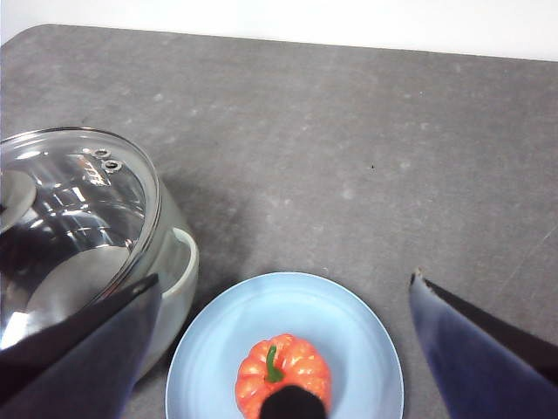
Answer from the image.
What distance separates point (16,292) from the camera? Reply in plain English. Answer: Approximately 15.7 inches.
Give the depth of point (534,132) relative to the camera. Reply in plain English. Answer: The depth is 20.7 inches.
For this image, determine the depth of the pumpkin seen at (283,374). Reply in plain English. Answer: Roughly 12.1 inches from the viewpoint.
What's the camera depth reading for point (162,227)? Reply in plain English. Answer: Roughly 12.4 inches.
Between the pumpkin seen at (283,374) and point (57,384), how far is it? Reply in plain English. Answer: Estimated: 10.3 inches.
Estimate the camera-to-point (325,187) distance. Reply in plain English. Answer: Somewhere near 19.6 inches.
